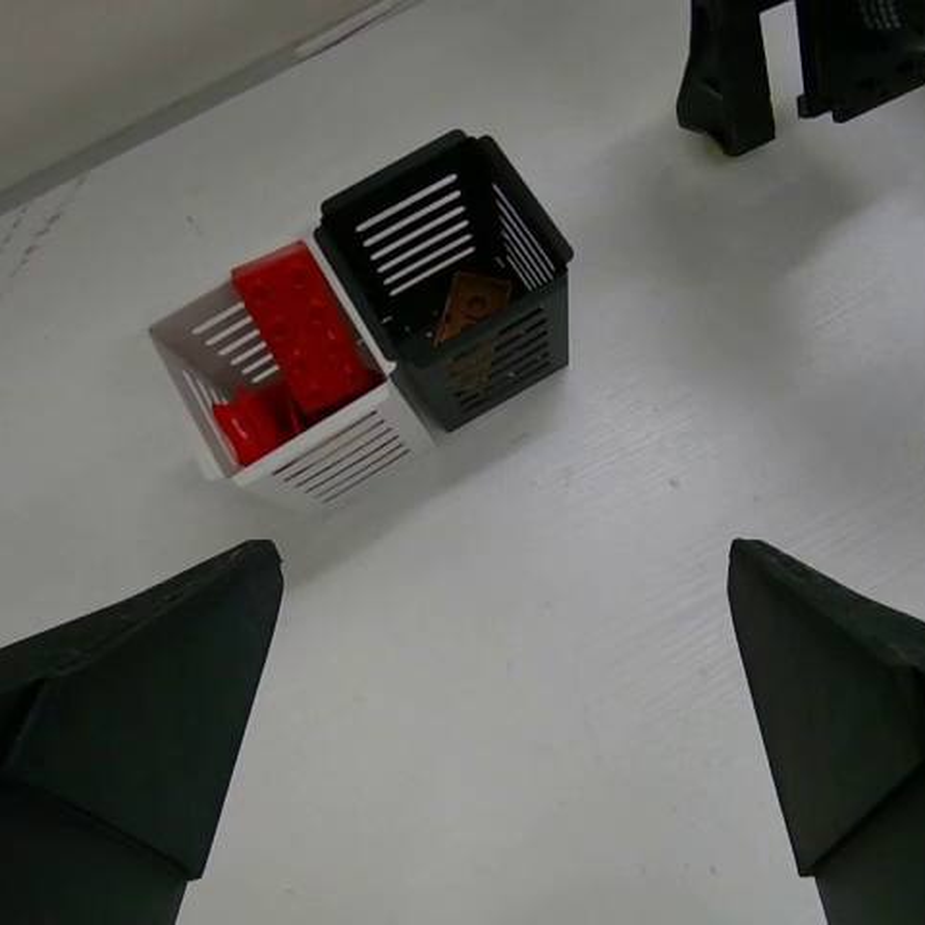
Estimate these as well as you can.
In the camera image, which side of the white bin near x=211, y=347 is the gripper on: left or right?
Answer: Right.
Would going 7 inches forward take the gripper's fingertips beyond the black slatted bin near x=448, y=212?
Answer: No.
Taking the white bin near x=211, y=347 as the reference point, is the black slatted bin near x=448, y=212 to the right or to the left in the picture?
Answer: Right.
